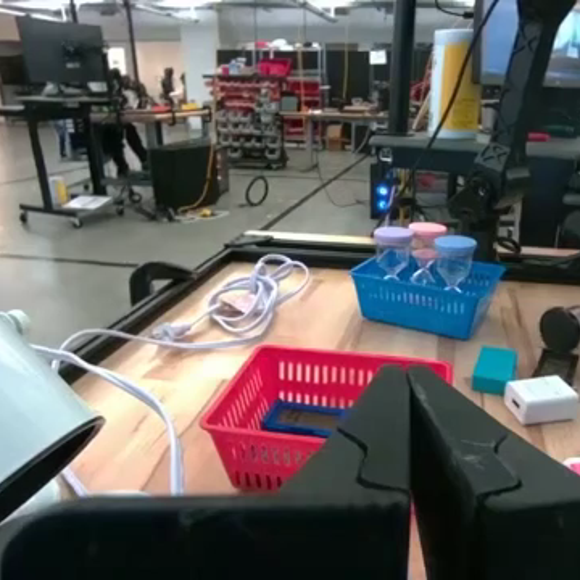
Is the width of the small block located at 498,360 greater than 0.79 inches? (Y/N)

Y.

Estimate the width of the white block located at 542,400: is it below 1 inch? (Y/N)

N.

